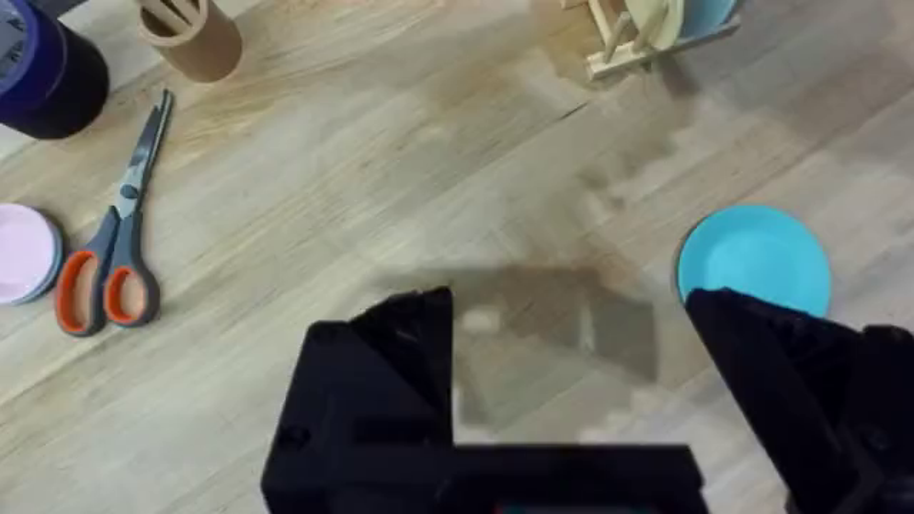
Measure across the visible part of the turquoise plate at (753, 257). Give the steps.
True size ≈ 11.4 cm
Opposite edges: (678, 250), (829, 264)
Apparent size = √((829 − 678)² + (264 − 250)²) = 152 px
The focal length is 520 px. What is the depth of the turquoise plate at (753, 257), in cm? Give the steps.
Depth = focal length × true size ÷ apparent size = 520 × 11.4 ÷ 152 = 39.0 cm
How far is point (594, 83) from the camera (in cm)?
43.1
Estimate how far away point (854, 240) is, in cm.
40.9
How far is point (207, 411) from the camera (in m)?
0.406
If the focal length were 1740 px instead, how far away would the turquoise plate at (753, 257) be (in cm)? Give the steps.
Depth = focal length × true size ÷ apparent size = 1740 × 11.4 ÷ 152 = 130.5 cm
